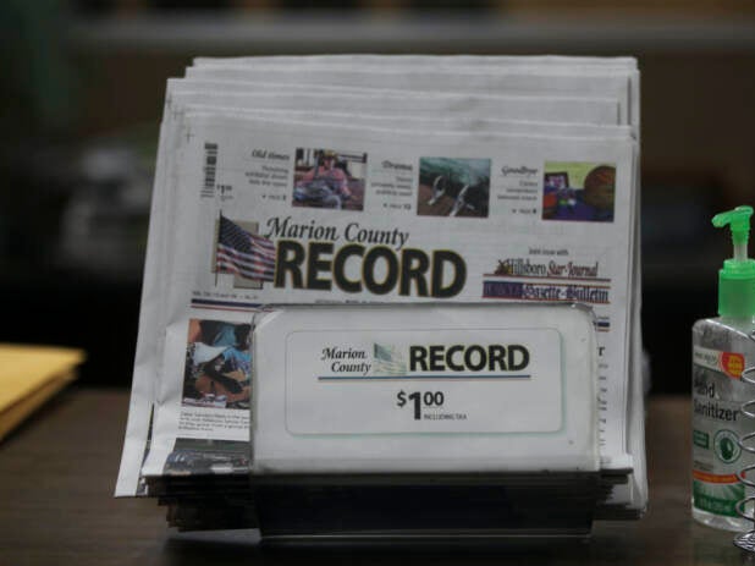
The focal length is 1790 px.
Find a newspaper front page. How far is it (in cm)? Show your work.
Position in the image: (367, 243)
Opposite edges: (147, 273), (634, 199)
Apparent size = sqrt((634 - 147)^2 + (273 - 199)^2) = 493 px
Actual size: about 29.0 cm
Depth = focal length * actual size / apparent size = 1790 * 29.0 / 493 = 105.3 cm
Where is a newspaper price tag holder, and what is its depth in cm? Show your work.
Position in the image: (426, 424)
Opposite edges: (254, 421), (595, 424)
Apparent size = sqrt((595 - 254)^2 + (424 - 421)^2) = 341 px
Actual size: about 18.3 cm
Depth = focal length * actual size / apparent size = 1790 * 18.3 / 341 = 96.1 cm
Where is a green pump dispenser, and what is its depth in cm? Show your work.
Position in the image: (739, 269)
Opposite edges: (736, 208), (742, 317)
Apparent size = sqrt((742 - 736)^2 + (317 - 208)^2) = 109 px
Actual size: about 6.2 cm
Depth = focal length * actual size / apparent size = 1790 * 6.2 / 109 = 101.8 cm
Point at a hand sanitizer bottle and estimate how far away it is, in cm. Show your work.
Position in the image: (726, 383)
Opposite edges: (714, 527), (740, 207)
Apparent size = sqrt((740 - 714)^2 + (527 - 207)^2) = 321 px
Actual size: about 18.4 cm
Depth = focal length * actual size / apparent size = 1790 * 18.4 / 321 = 102.6 cm
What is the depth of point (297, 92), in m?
1.09
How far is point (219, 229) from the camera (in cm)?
105.4
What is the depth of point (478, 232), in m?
1.06
